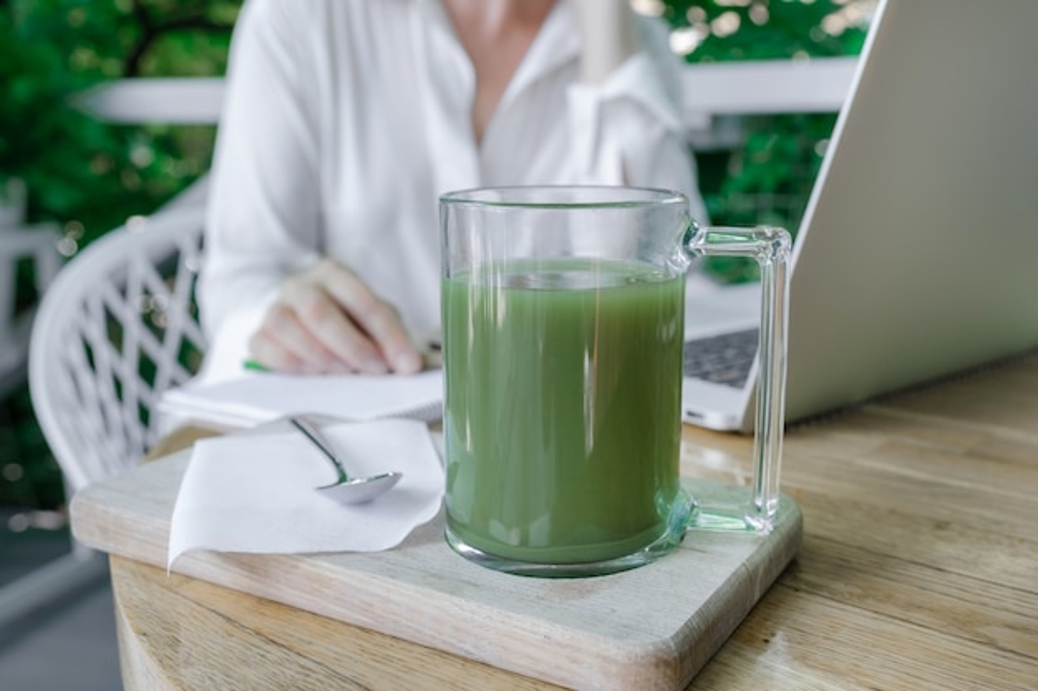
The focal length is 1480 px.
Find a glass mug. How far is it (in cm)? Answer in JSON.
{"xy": [582, 375], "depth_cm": 46.0}
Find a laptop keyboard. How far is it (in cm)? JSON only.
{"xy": [722, 358], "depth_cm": 67.1}
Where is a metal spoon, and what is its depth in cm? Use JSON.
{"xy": [345, 481], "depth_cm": 50.7}
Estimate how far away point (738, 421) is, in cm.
59.1
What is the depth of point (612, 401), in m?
0.464
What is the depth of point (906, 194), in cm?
55.3
